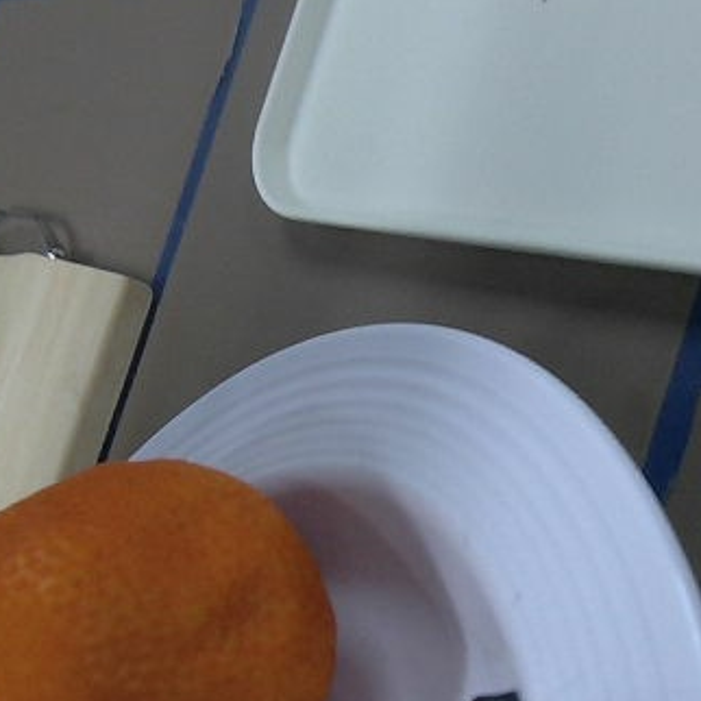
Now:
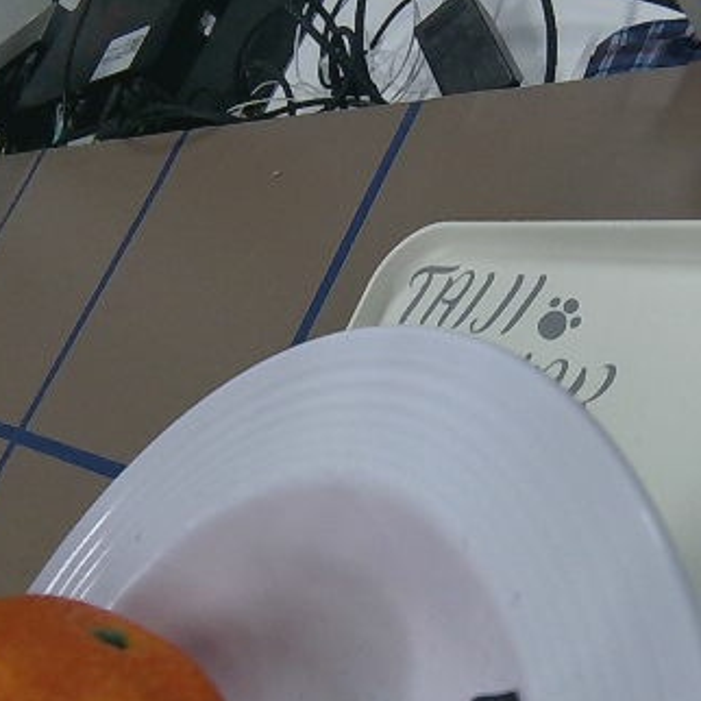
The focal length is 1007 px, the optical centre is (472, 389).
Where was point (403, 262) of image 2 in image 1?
out of view
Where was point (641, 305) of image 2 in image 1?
out of view
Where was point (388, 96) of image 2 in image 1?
out of view
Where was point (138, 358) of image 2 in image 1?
out of view
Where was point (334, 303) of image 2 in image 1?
out of view
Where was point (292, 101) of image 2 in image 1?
out of view
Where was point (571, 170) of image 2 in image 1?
out of view
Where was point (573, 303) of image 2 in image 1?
out of view
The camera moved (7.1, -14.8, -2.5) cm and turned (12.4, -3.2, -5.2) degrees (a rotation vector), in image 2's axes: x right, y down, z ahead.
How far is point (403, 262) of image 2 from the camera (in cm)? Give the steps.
In image 1: out of view, so can't triangulate
Estimated depth ≈ 46.2 cm
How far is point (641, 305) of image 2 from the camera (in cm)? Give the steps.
In image 1: out of view, so can't triangulate
Estimated depth ≈ 37.1 cm
